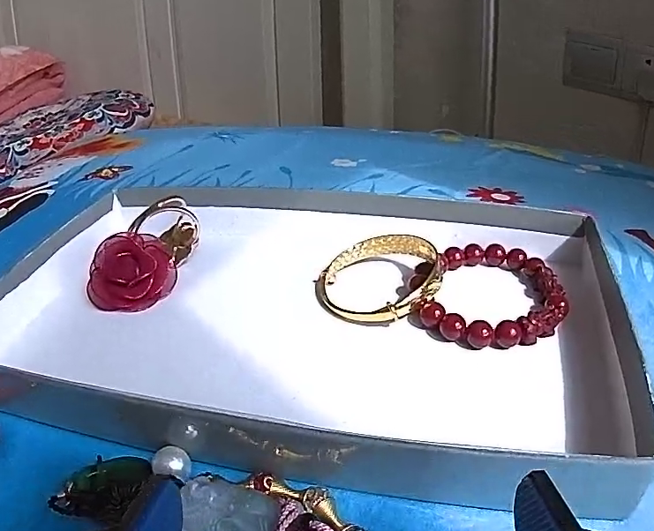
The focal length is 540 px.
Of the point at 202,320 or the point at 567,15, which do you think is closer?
the point at 202,320

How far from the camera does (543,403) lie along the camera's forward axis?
0.193 metres

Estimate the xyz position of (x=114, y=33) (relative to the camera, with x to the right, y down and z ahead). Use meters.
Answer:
(-0.455, -0.513, 1.039)

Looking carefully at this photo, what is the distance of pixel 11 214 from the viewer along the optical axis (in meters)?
0.409

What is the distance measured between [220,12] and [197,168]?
1.948ft

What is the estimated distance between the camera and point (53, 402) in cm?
18.5

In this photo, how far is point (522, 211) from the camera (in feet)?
0.910

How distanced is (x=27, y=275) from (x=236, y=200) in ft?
0.422

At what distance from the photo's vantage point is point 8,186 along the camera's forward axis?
461 millimetres

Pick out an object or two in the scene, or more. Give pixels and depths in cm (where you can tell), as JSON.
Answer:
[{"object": "dark red bead bracelet", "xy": [492, 306]}, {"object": "shallow grey box", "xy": [620, 329], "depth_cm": 19.4}, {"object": "gold bangle", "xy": [378, 288]}, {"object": "red rose ornament", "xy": [132, 284], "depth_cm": 25.9}]

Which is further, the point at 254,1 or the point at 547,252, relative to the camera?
the point at 254,1

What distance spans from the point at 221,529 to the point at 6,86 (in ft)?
4.014

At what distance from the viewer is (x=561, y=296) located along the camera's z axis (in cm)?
23.6

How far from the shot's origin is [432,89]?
82.3 centimetres

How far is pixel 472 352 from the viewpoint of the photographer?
221mm

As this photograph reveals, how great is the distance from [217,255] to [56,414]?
0.138 meters

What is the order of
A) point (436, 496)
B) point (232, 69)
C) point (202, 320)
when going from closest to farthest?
point (436, 496), point (202, 320), point (232, 69)

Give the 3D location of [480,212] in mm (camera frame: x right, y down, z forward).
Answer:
(82, -30, 284)
